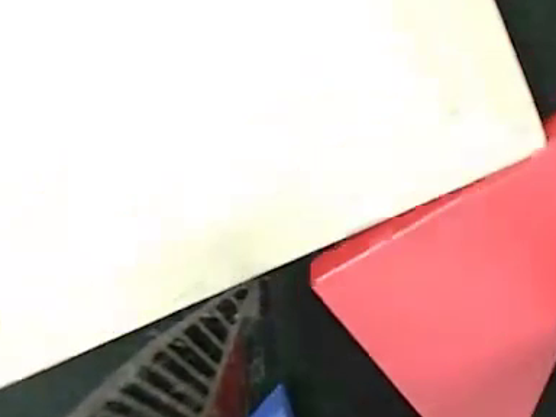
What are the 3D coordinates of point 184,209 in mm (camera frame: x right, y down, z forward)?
(-17, 0, 124)

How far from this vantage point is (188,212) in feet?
0.408

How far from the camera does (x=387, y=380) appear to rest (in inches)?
5.61

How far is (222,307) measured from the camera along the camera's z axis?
12.2 cm

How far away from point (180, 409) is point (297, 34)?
0.062 meters

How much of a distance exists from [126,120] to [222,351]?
0.142 ft

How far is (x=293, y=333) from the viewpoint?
0.139 meters

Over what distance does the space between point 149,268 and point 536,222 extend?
7.4 centimetres

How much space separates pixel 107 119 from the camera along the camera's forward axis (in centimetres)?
11.7

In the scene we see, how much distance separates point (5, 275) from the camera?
13.4cm

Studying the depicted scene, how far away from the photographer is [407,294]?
0.413ft

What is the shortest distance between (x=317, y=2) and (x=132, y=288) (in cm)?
6.6

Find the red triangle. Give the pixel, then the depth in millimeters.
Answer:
(497, 262), 122 millimeters

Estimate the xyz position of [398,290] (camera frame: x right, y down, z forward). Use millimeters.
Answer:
(23, 16, 126)

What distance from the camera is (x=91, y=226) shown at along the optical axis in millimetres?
127
